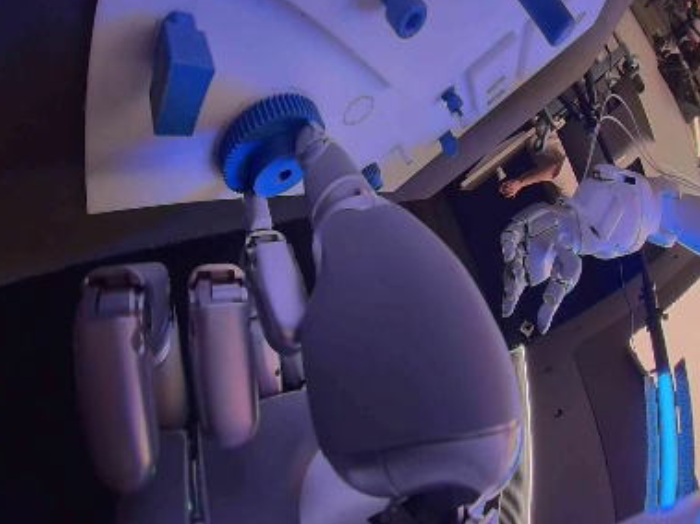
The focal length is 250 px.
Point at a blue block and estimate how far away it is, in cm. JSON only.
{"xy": [183, 67], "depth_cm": 4.8}
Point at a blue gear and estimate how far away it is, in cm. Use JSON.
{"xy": [257, 152], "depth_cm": 11.4}
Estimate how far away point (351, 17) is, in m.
0.074
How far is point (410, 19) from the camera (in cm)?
6.9
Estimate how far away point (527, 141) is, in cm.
122.6
